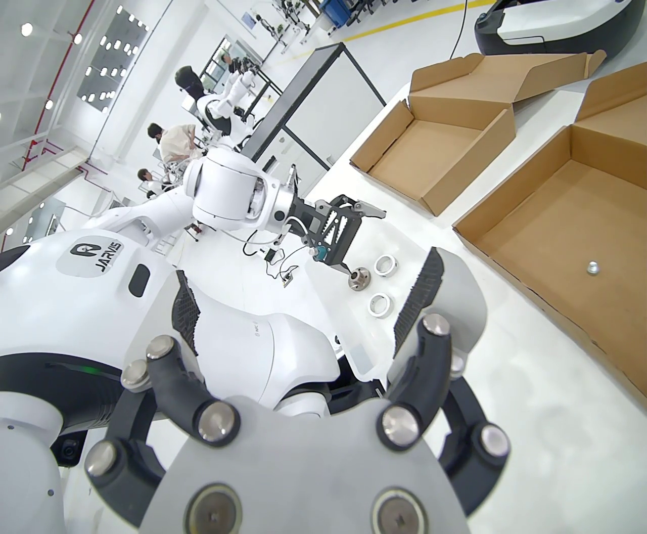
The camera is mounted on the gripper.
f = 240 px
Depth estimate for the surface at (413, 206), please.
~1.8 ft

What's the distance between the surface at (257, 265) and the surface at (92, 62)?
~18.5 ft

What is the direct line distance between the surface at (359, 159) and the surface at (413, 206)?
~0.8 ft

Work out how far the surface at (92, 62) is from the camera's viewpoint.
~14.5 ft

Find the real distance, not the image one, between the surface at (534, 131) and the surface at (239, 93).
~5.8 ft

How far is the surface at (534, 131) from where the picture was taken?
~1.3 ft

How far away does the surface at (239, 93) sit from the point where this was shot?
~5.3 ft

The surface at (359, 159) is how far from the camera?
~2.2 ft

